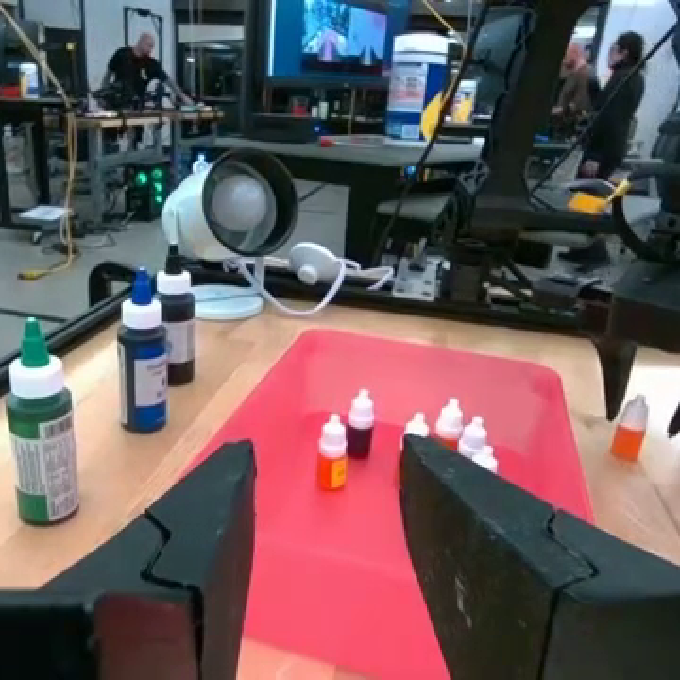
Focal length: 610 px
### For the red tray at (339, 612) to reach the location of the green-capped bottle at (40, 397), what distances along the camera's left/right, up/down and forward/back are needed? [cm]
left: 14.9 cm, up: 8.8 cm, forward: 5.6 cm

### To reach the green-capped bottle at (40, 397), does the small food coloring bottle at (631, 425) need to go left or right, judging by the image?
left

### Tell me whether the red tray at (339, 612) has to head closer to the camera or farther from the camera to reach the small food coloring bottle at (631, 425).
farther

